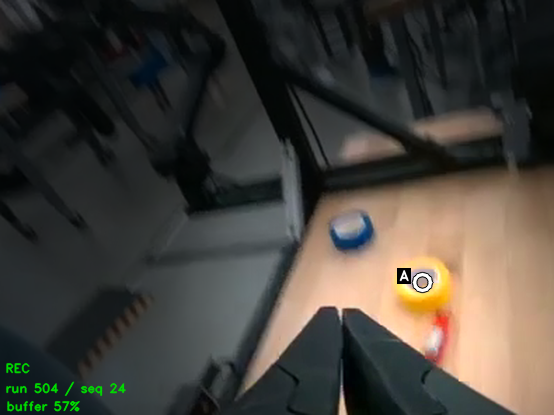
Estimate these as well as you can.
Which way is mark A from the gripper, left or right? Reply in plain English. Right, no doubt.
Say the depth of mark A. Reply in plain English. 20.6 inches from the camera.
